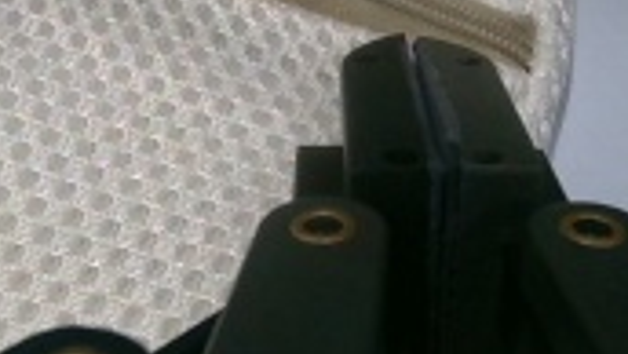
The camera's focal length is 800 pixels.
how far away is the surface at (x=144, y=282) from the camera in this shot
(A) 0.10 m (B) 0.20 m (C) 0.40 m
A

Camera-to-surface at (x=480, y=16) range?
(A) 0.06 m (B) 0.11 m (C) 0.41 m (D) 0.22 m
B

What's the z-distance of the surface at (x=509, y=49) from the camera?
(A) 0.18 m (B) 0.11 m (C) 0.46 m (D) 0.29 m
B

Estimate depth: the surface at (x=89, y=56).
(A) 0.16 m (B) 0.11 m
B

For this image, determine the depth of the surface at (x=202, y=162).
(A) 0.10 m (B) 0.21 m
A

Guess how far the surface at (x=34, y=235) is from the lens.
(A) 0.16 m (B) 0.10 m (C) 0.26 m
B

